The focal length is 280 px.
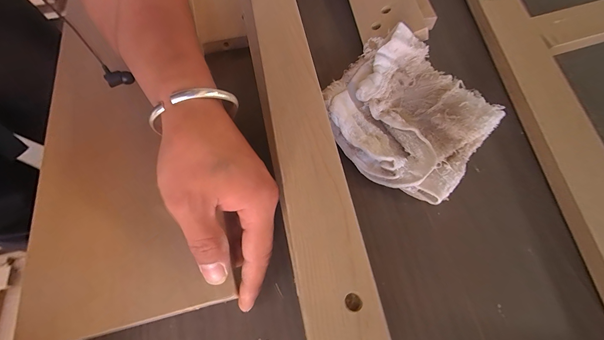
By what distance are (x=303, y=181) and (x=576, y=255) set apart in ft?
0.80

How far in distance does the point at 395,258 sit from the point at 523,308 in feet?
0.35

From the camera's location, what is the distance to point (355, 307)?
181 mm

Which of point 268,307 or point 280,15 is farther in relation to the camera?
point 280,15

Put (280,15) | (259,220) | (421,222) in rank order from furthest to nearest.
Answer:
(280,15)
(421,222)
(259,220)

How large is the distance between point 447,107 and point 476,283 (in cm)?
17.1

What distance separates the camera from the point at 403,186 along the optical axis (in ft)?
0.84

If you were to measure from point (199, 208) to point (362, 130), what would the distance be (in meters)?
0.17

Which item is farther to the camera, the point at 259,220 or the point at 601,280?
the point at 601,280

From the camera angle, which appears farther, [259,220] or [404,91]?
[404,91]

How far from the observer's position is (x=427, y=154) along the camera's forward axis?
0.26 meters

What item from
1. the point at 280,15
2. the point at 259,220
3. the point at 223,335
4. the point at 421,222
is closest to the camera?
the point at 259,220

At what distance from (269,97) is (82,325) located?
0.725ft

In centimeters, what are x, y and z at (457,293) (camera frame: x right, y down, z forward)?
(12.9, 10.2, 23.2)

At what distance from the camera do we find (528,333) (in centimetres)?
22.2

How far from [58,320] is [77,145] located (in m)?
0.14

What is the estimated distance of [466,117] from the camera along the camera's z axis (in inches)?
11.05

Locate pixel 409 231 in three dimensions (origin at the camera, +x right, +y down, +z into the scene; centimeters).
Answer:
(9.7, 5.6, 25.3)

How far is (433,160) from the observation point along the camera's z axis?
256mm

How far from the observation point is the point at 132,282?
0.21 meters

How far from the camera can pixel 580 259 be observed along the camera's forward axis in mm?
239

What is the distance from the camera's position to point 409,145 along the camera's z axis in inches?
10.65

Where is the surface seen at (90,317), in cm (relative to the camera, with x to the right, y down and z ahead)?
(-14.8, 10.3, 19.5)
